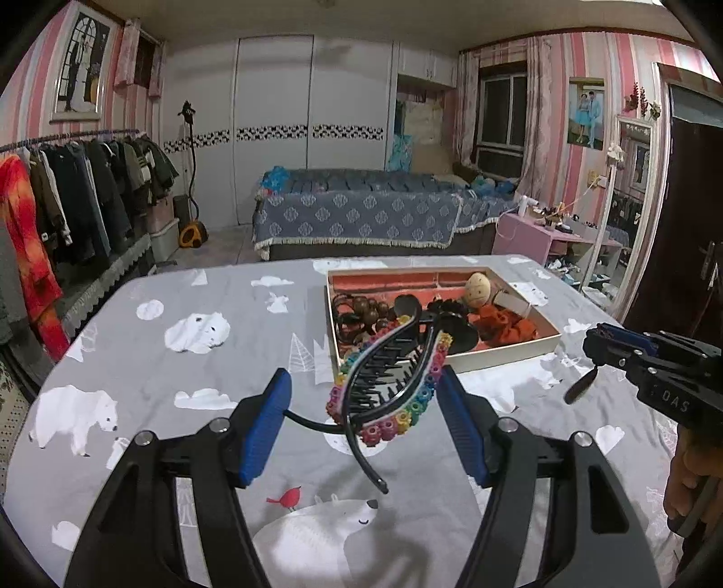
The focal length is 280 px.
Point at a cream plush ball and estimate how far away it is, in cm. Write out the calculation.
Position in the image: (478, 288)
Edge pixels: (474, 308), (480, 272)
Size in pixels = √((480 - 474)² + (308 - 272)²) = 36 px
Actual size ≈ 5.9 cm
Distance = focal length × actual size / size in pixels = 280 × 5.9 / 36 = 45.9 cm
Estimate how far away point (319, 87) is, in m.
2.642
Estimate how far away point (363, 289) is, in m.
0.495
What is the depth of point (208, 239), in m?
2.869
